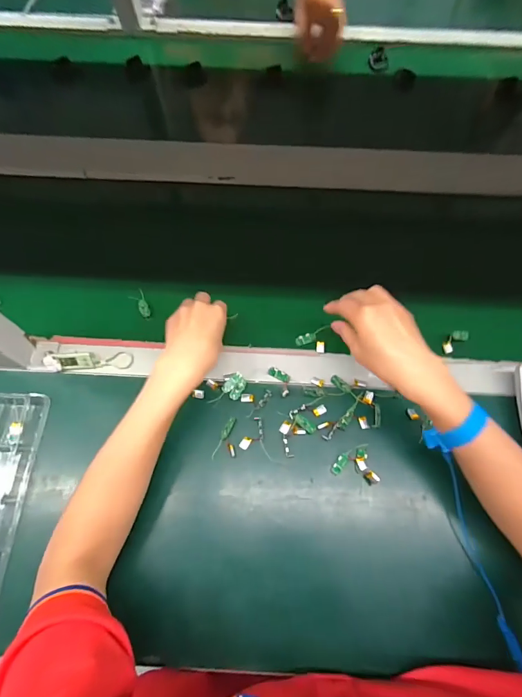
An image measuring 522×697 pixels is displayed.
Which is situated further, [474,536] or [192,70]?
[192,70]

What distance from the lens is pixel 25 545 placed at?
15.96 inches

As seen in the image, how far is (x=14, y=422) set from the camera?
17.83 inches

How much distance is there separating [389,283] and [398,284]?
0.020m

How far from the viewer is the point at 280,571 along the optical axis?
38.2cm

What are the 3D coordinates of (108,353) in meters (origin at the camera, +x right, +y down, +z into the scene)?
(-0.197, 0.010, 0.497)

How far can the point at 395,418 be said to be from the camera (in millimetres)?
443

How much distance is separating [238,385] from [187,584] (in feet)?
0.732

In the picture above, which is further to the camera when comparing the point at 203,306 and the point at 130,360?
the point at 130,360

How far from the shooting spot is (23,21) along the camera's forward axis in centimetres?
82.5

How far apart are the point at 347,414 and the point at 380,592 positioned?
0.193 meters

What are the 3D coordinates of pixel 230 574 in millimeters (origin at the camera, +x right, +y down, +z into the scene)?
(-31, 241, 381)

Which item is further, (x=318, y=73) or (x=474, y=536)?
(x=318, y=73)

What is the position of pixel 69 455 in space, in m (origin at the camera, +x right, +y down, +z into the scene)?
(-0.225, 0.129, 0.445)

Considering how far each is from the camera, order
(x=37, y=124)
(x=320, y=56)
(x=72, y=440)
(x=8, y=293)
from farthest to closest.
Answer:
(x=37, y=124) → (x=320, y=56) → (x=8, y=293) → (x=72, y=440)

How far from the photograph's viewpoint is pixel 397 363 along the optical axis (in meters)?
0.354

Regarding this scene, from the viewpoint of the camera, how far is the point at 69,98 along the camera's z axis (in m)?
0.850

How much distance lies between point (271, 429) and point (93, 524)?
206mm

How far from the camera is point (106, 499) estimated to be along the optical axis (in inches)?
13.95

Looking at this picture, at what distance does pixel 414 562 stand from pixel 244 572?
18.5 cm

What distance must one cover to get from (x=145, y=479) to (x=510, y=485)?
0.364 meters

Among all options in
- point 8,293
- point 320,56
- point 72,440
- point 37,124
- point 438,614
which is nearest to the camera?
point 438,614

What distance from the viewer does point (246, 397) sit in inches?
18.13
